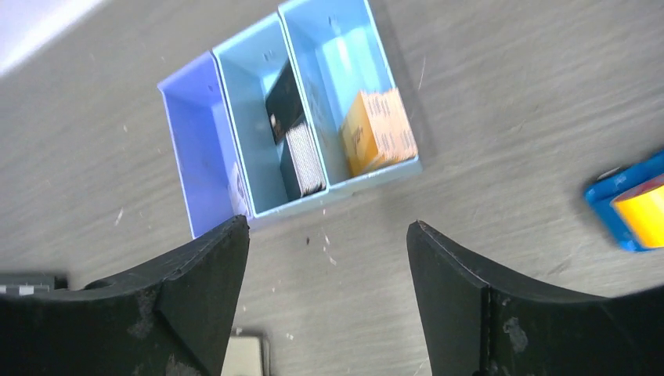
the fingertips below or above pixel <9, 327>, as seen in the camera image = above
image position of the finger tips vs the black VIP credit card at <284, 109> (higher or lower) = lower
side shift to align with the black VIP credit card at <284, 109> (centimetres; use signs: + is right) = -4.6
